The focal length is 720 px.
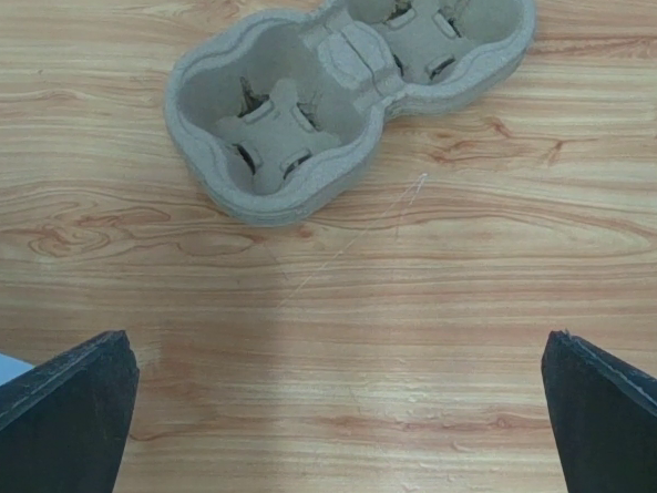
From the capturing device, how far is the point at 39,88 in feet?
1.472

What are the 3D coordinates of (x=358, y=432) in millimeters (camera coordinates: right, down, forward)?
(17, 106, 403)

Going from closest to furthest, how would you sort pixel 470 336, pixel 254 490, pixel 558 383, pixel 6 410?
pixel 6 410
pixel 558 383
pixel 254 490
pixel 470 336

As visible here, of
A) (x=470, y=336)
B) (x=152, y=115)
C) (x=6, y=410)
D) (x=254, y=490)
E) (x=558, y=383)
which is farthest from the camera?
(x=152, y=115)

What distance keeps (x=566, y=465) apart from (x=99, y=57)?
407 millimetres

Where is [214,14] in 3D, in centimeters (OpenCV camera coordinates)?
(-7.3, -14.9, 46.7)

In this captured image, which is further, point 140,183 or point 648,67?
point 648,67

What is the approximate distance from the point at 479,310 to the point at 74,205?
0.818 ft

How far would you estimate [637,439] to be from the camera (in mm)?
101

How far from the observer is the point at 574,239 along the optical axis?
43.8 cm

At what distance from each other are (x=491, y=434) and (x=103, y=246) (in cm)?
25.1

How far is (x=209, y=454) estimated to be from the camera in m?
0.396

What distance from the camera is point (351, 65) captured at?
38.8cm

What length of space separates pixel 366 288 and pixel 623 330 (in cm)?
15.7

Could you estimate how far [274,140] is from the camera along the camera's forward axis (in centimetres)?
42.2

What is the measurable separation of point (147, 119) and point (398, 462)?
0.837 ft

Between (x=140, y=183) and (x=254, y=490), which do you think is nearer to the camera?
(x=254, y=490)

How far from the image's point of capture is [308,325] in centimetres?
41.8

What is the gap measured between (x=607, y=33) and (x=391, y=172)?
0.179 metres

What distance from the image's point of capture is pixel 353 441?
0.401 meters

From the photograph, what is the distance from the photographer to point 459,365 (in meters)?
0.415

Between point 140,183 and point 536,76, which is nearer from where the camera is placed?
point 140,183

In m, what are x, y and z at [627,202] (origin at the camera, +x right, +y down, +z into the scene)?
(0.188, -0.028, 0.445)
